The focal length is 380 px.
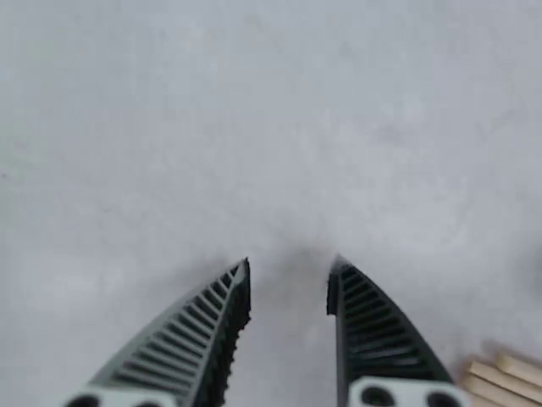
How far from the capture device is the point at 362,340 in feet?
0.28

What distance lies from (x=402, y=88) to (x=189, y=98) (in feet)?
0.20

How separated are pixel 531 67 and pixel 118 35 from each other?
4.49 inches

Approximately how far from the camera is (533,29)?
4.10 inches

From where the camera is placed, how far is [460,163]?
113mm

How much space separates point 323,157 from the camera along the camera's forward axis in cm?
11.3

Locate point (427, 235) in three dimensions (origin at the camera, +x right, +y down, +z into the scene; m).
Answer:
(0.051, 0.011, 0.118)

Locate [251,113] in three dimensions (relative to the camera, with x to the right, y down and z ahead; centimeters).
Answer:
(-0.3, -2.4, 11.0)

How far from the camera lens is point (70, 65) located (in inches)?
4.23

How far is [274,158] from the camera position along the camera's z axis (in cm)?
11.3

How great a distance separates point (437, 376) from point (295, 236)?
0.06 m

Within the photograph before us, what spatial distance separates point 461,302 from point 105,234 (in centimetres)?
11.4

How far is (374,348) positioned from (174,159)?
73mm

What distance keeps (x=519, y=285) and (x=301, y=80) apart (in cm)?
9.3

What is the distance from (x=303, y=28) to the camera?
0.346ft

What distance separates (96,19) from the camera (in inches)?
4.12

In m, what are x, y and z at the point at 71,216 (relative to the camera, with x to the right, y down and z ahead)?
(-0.058, 0.005, 0.117)

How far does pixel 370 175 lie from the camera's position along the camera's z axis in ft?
0.37
